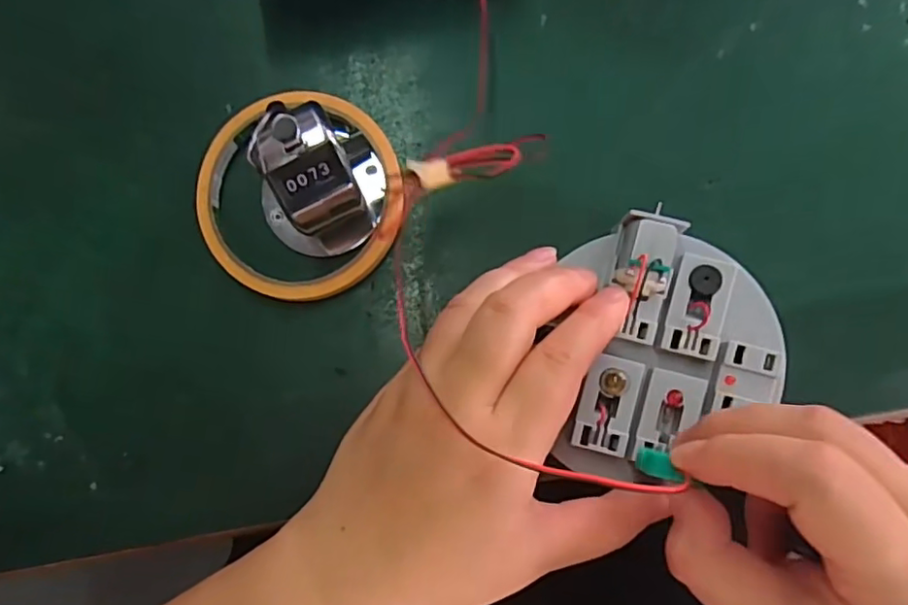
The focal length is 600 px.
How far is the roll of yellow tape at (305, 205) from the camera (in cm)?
26.5
